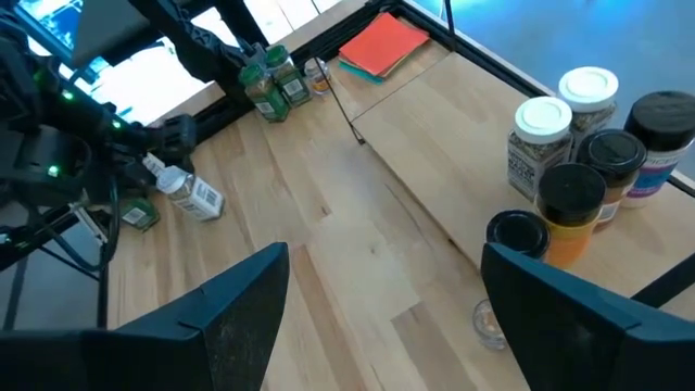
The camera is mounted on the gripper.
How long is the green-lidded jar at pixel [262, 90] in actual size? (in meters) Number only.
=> 0.110
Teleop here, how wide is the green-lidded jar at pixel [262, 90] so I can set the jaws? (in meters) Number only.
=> 0.049
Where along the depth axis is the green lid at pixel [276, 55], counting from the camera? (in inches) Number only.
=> 24.1
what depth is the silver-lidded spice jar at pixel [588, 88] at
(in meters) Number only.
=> 0.303
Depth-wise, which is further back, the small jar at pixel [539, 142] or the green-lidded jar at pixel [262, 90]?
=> green-lidded jar
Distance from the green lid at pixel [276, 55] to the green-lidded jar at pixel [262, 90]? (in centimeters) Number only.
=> 6.5
